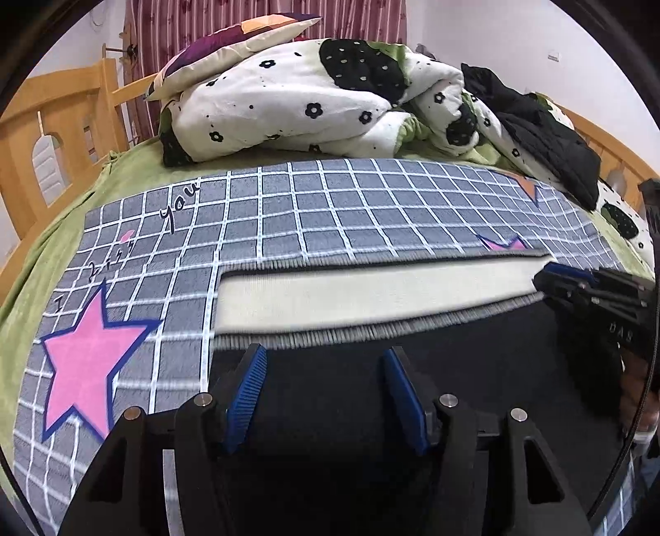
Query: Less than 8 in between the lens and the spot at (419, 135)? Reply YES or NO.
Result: NO
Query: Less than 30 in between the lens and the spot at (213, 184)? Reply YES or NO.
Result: YES
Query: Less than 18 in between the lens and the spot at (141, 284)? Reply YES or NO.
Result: YES
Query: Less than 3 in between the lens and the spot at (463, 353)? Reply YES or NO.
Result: NO
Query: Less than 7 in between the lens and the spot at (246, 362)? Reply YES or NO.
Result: YES
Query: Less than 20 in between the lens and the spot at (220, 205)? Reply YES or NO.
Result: YES
